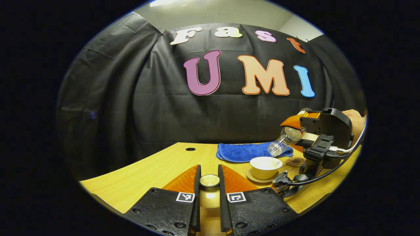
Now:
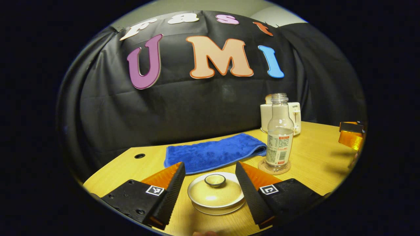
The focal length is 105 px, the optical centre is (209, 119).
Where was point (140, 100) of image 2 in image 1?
[195, 103]
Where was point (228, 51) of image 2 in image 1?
[270, 72]
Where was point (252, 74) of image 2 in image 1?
[288, 93]
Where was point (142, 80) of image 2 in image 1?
[201, 88]
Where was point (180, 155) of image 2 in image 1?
[231, 150]
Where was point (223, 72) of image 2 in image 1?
[266, 91]
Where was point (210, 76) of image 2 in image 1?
[257, 93]
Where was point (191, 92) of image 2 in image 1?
[241, 104]
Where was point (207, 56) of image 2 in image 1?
[255, 75]
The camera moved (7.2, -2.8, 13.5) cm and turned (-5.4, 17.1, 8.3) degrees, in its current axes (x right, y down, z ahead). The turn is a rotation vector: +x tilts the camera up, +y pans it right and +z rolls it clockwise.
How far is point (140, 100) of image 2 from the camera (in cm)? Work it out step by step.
Match in image 1: (195, 103)
Lens distortion: too large to triangulate
Depth ≈ 44.6 cm
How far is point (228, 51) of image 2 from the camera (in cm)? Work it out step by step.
Match in image 1: (270, 72)
Lens distortion: too large to triangulate
Depth ≈ 44.4 cm
